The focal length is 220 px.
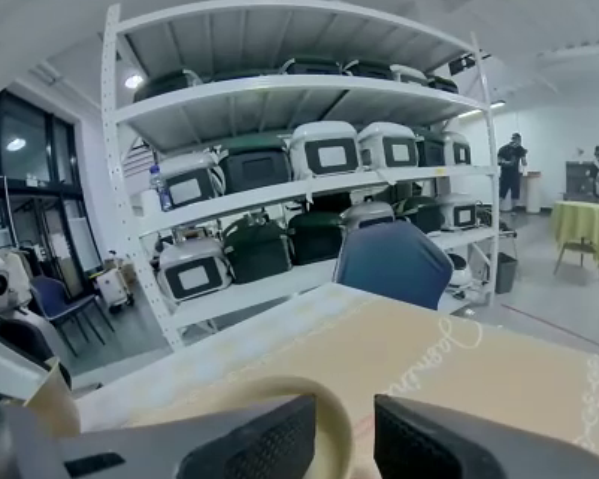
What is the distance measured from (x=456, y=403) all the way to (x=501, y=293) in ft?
6.390

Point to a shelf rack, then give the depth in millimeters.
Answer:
(299, 161), 953 millimeters

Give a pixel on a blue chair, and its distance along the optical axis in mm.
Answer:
(395,266), 737 mm

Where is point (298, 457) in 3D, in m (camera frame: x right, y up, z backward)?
(-0.005, -0.088, -0.067)

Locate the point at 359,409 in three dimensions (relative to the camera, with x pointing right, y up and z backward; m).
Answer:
(0.047, -0.147, -0.155)

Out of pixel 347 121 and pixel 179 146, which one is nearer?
pixel 179 146

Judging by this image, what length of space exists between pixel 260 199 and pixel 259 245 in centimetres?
24.6

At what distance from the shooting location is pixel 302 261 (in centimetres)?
113.2

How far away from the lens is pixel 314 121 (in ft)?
4.526

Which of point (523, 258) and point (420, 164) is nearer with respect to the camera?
point (420, 164)

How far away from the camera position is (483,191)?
337.4 cm

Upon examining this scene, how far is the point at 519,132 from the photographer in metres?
3.078

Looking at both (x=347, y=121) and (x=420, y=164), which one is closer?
(x=420, y=164)

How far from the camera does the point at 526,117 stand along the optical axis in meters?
2.866

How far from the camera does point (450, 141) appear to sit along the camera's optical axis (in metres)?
1.213

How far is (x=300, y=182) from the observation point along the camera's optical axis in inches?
35.25

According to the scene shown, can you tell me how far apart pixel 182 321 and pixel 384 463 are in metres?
0.937

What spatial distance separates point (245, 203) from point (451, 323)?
77.2 cm

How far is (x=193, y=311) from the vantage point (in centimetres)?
87.8
